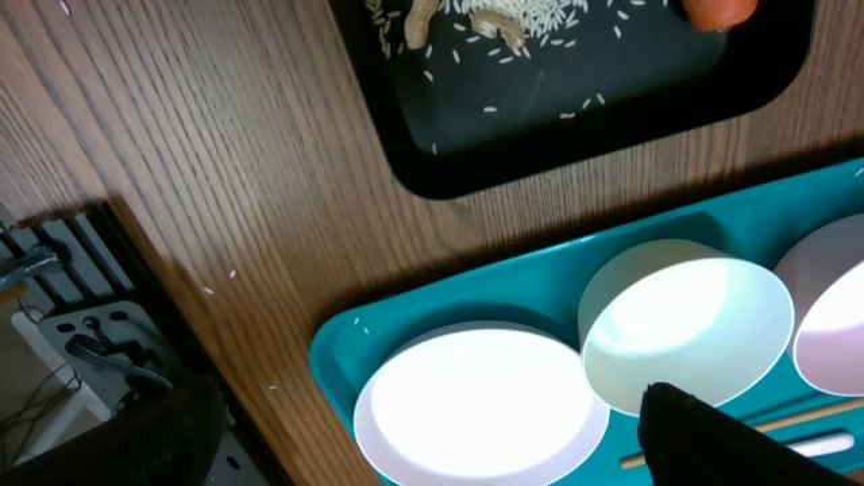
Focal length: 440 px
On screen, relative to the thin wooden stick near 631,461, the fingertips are higher.
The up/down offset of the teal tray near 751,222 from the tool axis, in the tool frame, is 0.033 m down.
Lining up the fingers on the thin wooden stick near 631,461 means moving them 0.170 m to the right and 0.260 m down.
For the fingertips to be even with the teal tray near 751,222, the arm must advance 0.176 m.
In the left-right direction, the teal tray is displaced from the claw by 0.196 m to the right.
